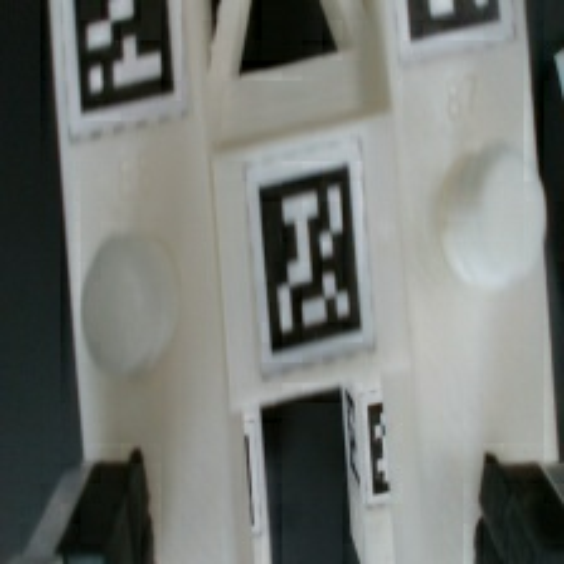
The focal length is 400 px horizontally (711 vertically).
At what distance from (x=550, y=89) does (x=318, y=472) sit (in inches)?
5.83

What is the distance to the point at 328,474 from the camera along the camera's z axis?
0.652 feet

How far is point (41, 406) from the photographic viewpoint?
0.188 metres

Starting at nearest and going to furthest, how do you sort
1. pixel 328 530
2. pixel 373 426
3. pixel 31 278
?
pixel 373 426 → pixel 31 278 → pixel 328 530

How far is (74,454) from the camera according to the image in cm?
19.0

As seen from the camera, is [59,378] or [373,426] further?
[59,378]

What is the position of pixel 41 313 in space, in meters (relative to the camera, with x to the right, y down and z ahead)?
(-0.112, 0.009, 0.183)

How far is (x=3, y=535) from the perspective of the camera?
0.640ft

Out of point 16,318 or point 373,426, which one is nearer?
point 373,426

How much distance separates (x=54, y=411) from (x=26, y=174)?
0.205ft

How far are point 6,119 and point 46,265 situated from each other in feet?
0.128

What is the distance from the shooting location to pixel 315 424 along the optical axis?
0.196m

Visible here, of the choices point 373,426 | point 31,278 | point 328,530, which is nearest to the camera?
point 373,426

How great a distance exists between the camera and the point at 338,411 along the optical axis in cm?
19.6

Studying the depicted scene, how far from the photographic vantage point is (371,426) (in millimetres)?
161

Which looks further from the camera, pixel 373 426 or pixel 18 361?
pixel 18 361

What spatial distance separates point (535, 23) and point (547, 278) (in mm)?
67

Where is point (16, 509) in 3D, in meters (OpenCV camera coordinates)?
(-0.131, 0.064, 0.193)

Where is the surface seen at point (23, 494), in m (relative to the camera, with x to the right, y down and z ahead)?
(-0.127, 0.059, 0.192)

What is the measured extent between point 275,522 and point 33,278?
131 mm

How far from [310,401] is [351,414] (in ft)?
0.093

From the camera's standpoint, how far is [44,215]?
17.9cm

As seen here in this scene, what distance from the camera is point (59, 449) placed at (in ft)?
0.623
